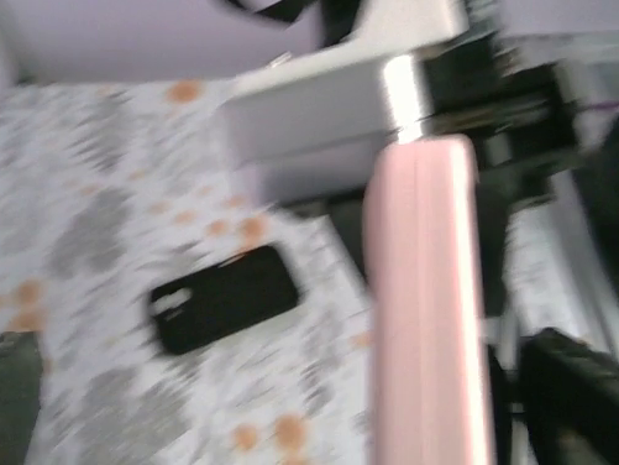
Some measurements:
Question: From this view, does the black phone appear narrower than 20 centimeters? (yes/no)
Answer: yes

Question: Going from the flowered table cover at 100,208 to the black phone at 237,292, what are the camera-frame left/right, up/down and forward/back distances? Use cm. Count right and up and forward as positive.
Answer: [16.8, -7.8, -9.4]

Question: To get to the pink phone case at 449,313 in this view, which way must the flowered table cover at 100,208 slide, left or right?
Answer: right

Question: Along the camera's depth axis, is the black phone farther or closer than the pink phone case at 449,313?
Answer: farther

